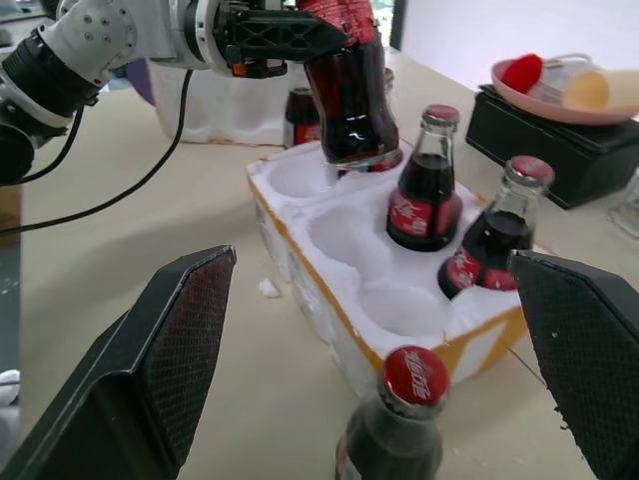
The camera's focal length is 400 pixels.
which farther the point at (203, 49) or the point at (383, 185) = The point at (383, 185).
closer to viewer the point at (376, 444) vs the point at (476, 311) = The point at (376, 444).
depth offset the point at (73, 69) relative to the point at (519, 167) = 0.037 metres.
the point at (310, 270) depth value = 0.302 metres.
